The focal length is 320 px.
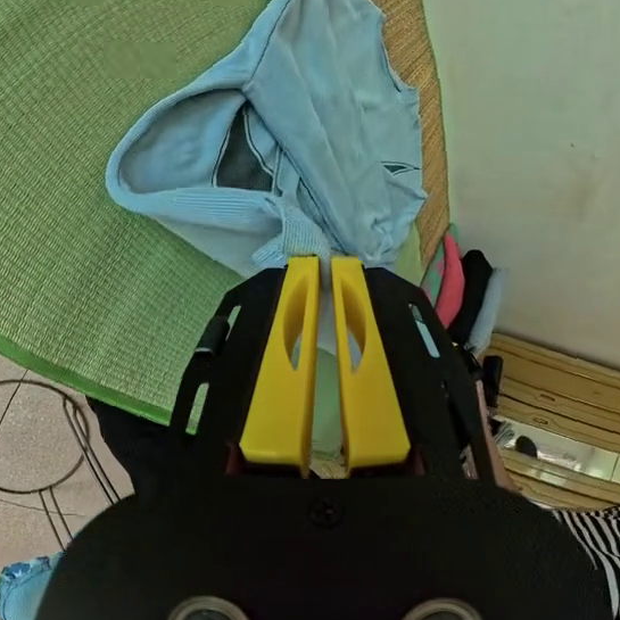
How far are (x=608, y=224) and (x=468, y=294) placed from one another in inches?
24.37

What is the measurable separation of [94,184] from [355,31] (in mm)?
517

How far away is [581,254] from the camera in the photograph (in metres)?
1.006

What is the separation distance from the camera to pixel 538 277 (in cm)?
127.0

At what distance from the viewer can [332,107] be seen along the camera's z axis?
46.8 centimetres

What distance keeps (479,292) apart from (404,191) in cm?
63.0

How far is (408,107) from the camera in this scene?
2.185 feet

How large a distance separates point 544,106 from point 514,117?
4.12 inches

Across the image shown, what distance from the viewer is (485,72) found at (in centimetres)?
66.2

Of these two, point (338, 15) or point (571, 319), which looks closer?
point (338, 15)

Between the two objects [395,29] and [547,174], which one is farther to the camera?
[547,174]

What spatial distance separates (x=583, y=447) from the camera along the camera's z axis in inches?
54.70

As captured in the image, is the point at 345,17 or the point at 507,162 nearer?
the point at 345,17

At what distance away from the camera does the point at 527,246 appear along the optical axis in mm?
1158

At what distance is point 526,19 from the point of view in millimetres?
459

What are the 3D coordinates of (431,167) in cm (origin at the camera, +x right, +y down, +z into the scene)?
(39.4, -45.5, 92.0)

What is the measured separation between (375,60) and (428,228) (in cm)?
67.0

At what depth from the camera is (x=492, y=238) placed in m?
1.236

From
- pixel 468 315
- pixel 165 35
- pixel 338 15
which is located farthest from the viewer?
pixel 468 315

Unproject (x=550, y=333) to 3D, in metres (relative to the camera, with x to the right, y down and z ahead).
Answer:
(1.446, 0.186, 1.612)

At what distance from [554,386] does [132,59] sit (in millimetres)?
2278

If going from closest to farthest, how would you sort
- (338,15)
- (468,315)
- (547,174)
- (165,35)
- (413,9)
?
(165,35), (338,15), (413,9), (547,174), (468,315)

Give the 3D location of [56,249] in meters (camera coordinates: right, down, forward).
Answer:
(-0.248, -0.050, 0.252)
